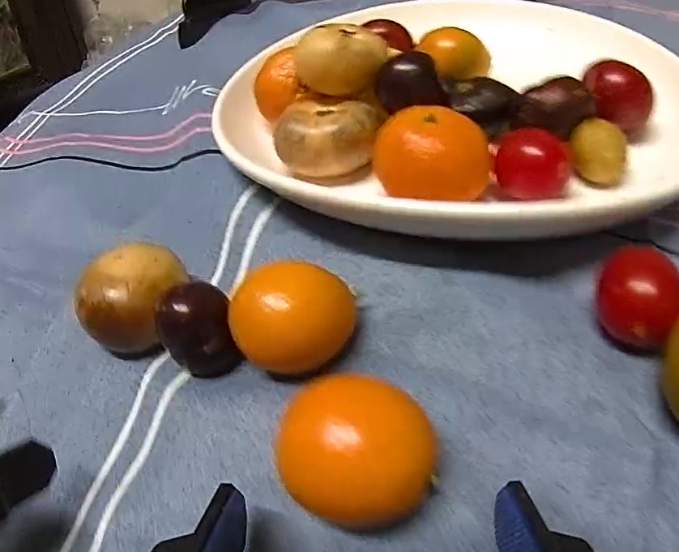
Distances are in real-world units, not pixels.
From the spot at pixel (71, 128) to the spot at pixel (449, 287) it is 34.6 centimetres.
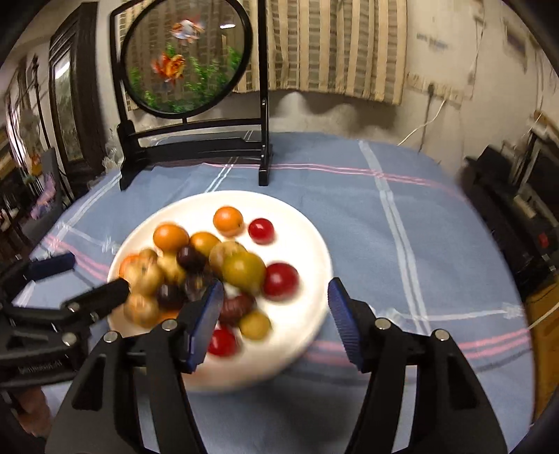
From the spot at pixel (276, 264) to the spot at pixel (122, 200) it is 36.8 centimetres.
